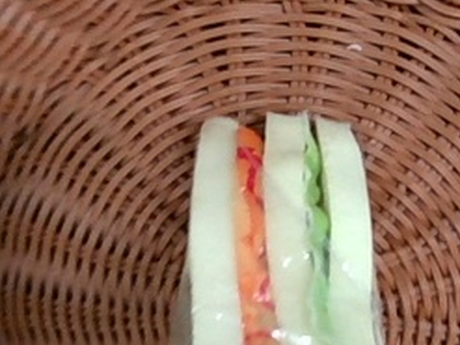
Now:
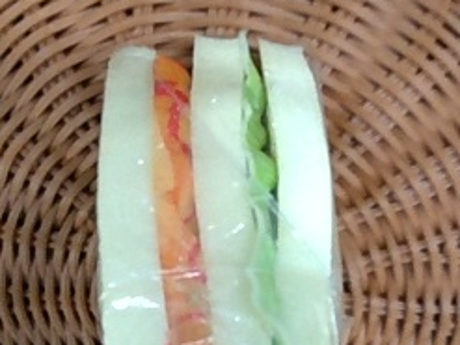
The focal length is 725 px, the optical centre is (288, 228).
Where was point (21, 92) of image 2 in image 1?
[132, 145]
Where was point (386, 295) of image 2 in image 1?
[432, 319]
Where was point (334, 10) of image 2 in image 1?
[393, 84]
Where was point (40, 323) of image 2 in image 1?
[136, 339]
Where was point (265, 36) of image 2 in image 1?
[334, 107]
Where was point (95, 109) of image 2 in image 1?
[192, 162]
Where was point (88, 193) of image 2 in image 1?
[184, 230]
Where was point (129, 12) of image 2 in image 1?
[225, 82]
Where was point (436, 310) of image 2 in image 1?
out of view
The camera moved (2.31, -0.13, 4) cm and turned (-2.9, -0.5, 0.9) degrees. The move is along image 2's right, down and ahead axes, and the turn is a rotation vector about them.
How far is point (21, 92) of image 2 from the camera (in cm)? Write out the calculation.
Same point in image 1: (132, 145)
Lens distortion: small
Corrected for the turn = (132, 145) rotated by (2.9, 0.5, -0.9) degrees = (136, 110)
Disparity in x = 136 − 21 = 115 px
Pixels from centre = 136 − 288 = -152 px
Depth = (focal length × move right − pixels from centre × move ahead) / disparity = (725 × 2.31 − (-152) × 4) / 115 = (1674.75 − (-608)) / 115 = 2282.75 / 115 = 19.9 cm
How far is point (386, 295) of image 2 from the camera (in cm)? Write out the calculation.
Same point in image 1: (432, 319)
Lens distortion: small
Corrected for the turn = (432, 319) rotated by (2.9, 0.5, -0.9) degrees = (439, 280)
Disparity in x = 439 − 386 = 53 px
Pixels from centre = 439 − 288 = 151 px
Depth = (focal length × move right − pixels from centre × move ahead) / disparity = (725 × 2.31 − 151 × 4) / 53 = (1674.75 − 604) / 53 = 1070.75 / 53 = 20.2 cm
